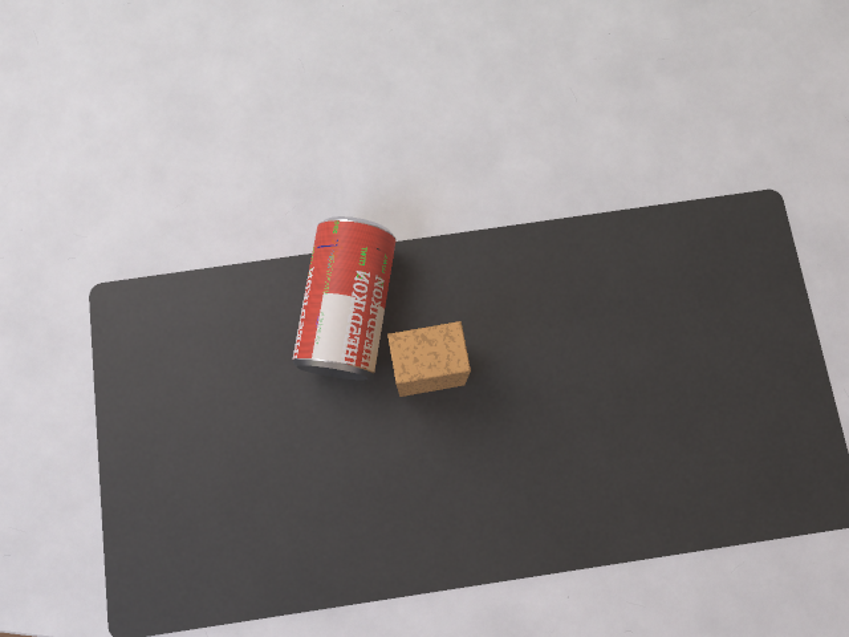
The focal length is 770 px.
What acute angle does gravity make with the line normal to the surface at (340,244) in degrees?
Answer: 12°.
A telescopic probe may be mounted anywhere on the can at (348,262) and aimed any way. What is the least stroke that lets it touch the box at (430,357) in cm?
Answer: 1 cm.
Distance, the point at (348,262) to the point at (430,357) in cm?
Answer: 10 cm.
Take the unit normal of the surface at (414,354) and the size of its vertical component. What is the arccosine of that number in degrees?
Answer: 0°.
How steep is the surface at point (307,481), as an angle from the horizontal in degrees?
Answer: 0°.
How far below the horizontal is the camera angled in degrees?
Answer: 78°.
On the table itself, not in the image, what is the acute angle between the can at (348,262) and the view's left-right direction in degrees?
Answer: 82°.
